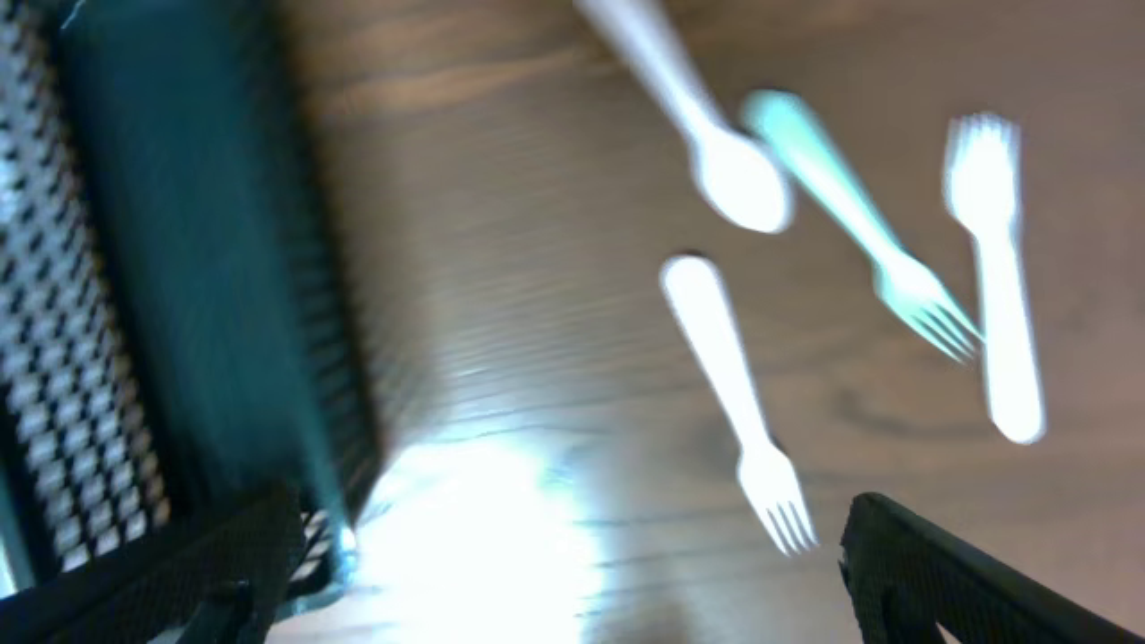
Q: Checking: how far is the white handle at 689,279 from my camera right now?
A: I'd estimate 29.5 cm.
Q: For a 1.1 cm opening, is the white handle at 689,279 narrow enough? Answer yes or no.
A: No
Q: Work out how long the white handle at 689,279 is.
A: 10.6 cm.
